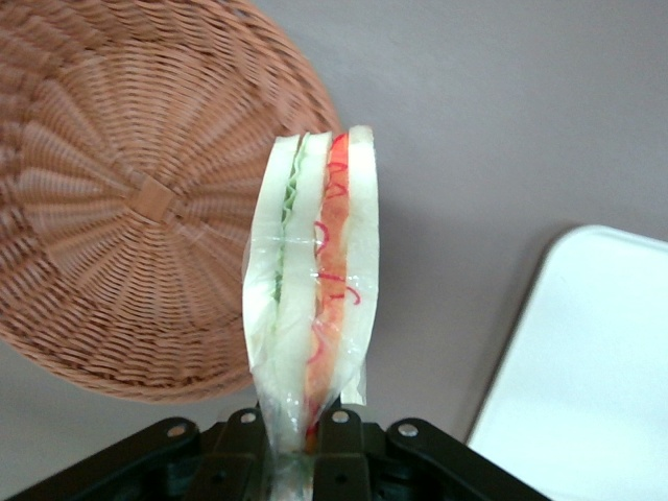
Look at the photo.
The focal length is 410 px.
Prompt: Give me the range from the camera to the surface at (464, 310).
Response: About 33.4 centimeters

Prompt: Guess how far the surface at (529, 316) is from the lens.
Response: About 33.1 centimeters

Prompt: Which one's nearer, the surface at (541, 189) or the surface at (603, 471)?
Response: The surface at (541, 189)

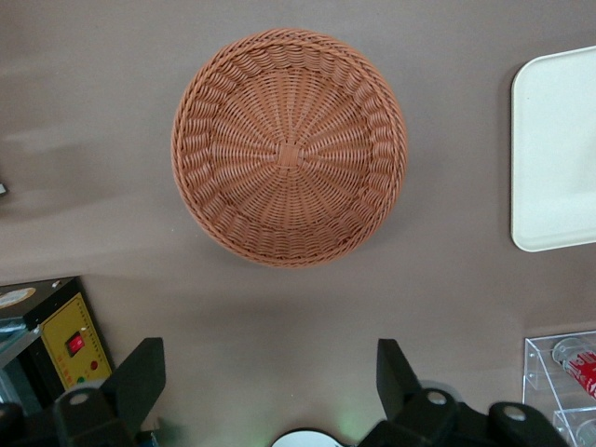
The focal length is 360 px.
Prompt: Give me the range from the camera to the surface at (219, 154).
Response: About 49.1 centimeters

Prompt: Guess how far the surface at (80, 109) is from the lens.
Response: About 48.9 centimeters

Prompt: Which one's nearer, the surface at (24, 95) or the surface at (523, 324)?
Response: The surface at (24, 95)

